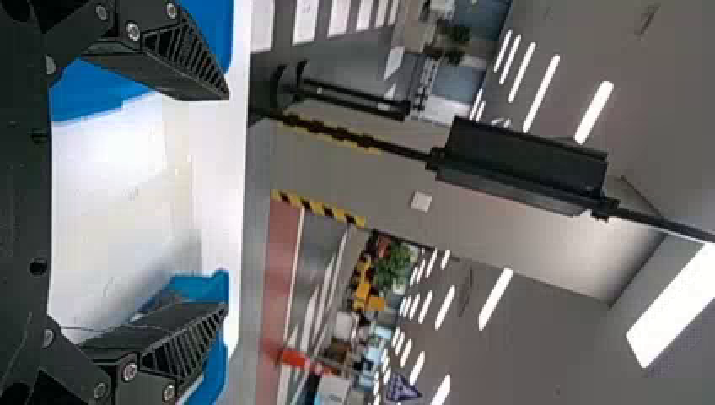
distance from camera to the spot at (289, 154): 2.76 metres
distance the spot at (697, 98) to the spot at (530, 382): 2.72 metres
camera-nearest of the spot at (245, 274) and the spot at (530, 382): the spot at (245, 274)
further back: the spot at (444, 340) or the spot at (697, 98): the spot at (444, 340)
depth of the spot at (464, 205): 2.57 metres
direct distance the spot at (289, 154)–the spot at (444, 340): 5.40 metres
depth of the spot at (413, 181): 2.59 metres
